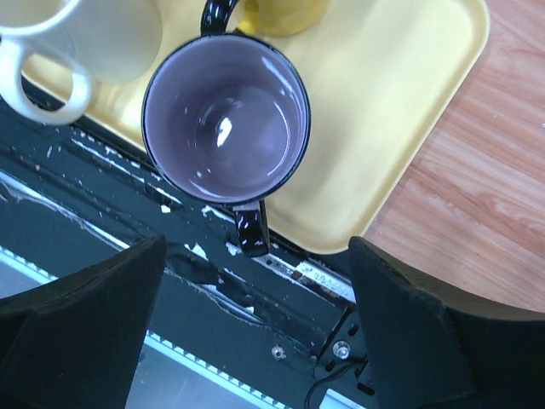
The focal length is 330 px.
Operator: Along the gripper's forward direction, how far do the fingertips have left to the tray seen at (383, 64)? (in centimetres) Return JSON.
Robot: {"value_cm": 15.8}
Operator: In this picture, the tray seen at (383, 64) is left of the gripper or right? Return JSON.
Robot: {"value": "right"}
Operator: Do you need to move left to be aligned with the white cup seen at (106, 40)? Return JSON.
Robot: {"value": true}
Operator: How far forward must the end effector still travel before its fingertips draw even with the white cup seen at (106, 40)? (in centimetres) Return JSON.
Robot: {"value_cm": 12.4}
